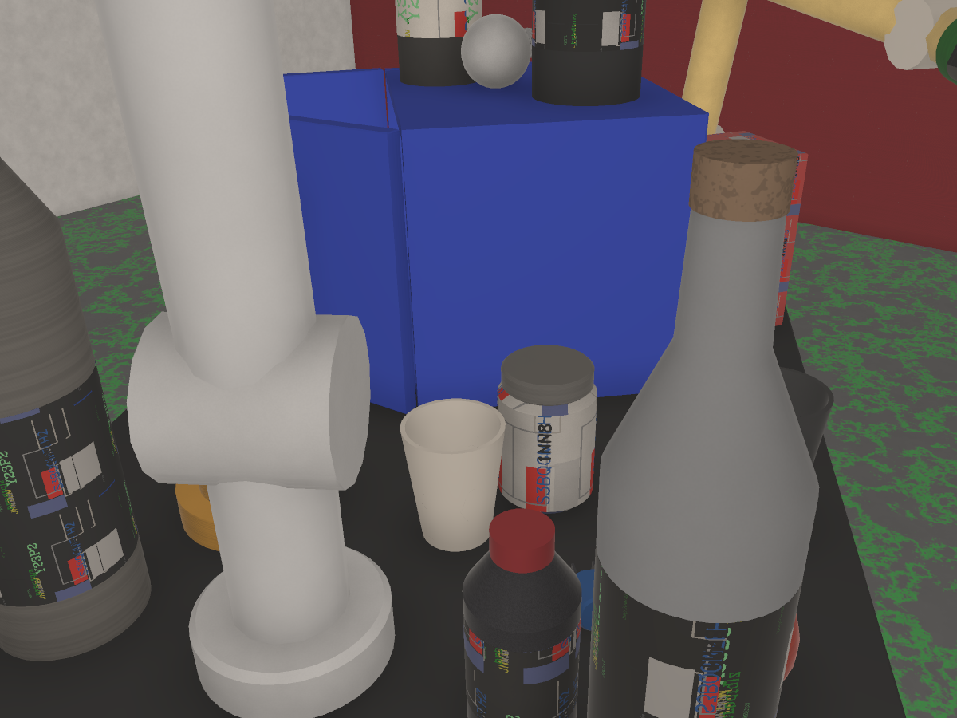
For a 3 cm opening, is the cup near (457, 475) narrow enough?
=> No.
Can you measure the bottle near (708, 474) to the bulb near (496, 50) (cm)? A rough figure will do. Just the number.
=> 52
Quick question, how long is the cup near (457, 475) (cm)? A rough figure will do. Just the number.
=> 10
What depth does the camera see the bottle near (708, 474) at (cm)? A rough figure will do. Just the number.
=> 28
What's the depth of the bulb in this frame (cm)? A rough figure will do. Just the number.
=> 71
